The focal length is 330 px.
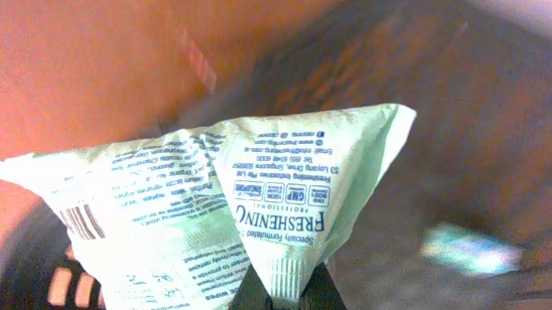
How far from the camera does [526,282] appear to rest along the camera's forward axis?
0.333 metres

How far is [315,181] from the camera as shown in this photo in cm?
7.9

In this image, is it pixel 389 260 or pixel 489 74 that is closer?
pixel 389 260

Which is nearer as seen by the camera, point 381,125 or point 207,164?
point 381,125

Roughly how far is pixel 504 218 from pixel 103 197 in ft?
1.371

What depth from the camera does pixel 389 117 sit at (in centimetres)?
8.5

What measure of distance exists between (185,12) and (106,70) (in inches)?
4.13

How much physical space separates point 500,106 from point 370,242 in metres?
0.256

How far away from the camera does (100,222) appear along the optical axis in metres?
0.112

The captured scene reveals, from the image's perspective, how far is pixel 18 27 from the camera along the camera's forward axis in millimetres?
308

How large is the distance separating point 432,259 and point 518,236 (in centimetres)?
9.6

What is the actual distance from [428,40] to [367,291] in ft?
1.153

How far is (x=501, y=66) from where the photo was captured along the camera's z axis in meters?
0.451

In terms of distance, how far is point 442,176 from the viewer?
1.351 ft

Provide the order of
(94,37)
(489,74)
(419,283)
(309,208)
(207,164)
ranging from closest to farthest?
1. (309,208)
2. (207,164)
3. (94,37)
4. (419,283)
5. (489,74)

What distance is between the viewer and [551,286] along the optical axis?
296mm

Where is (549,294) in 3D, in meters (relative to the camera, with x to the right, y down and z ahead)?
(0.256, 0.131, 0.293)

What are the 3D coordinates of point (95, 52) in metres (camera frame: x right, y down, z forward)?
(-0.186, -0.105, 0.342)

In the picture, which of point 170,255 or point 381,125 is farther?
point 170,255

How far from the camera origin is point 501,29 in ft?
1.573

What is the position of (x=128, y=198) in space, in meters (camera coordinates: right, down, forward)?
(-0.048, 0.014, 0.109)

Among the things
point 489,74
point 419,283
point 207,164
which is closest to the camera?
point 207,164

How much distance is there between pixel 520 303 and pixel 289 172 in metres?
0.370
